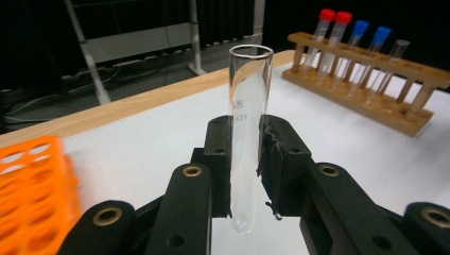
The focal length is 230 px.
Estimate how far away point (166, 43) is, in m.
1.694
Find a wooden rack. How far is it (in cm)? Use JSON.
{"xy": [405, 116], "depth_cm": 32.9}
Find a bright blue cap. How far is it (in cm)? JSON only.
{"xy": [383, 31], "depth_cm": 31.3}
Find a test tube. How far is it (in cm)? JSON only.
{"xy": [255, 86], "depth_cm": 6.9}
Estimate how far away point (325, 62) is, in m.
0.400
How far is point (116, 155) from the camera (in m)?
0.291
